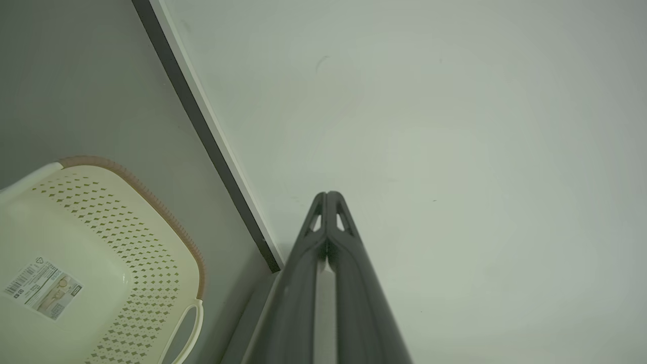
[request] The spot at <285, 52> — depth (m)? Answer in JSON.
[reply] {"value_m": 0.467}
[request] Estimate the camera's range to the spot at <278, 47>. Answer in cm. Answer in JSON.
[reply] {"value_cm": 46.4}
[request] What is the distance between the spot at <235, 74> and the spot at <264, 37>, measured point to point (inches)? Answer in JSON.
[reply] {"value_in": 3.7}
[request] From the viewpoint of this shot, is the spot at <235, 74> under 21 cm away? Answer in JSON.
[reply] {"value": false}
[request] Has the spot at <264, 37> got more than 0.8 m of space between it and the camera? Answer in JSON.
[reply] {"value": false}
